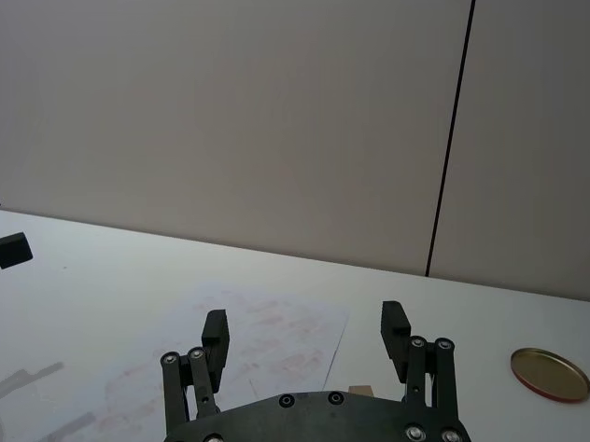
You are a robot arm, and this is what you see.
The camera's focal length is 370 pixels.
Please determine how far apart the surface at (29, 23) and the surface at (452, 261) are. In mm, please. Roughly 719 millimeters.
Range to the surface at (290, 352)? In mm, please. It's 385 millimeters away.
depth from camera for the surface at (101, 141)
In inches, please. It's roughly 23.6 inches from the lens.
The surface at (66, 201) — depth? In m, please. 0.669 meters, roughly.
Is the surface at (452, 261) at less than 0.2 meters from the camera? no
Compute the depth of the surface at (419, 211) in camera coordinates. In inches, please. The camera is 19.5 inches from the surface at (419, 211).
